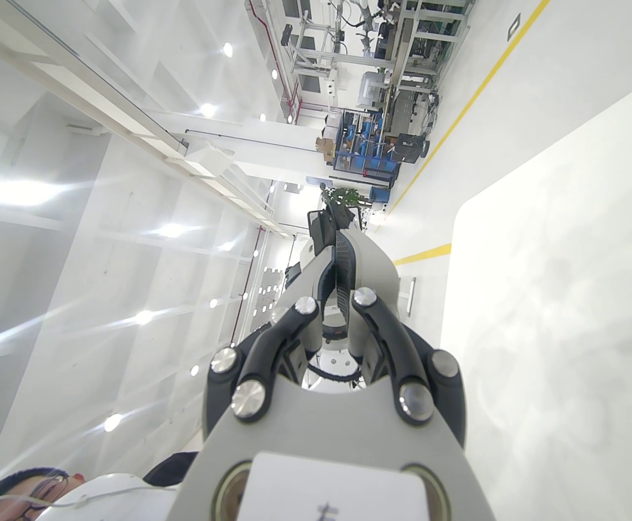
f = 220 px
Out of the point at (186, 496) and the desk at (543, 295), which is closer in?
point at (186, 496)
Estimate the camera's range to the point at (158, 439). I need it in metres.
5.11
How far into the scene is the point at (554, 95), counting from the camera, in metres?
1.18
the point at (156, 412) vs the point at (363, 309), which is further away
point at (156, 412)
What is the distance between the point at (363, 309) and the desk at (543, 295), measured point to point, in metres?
0.35
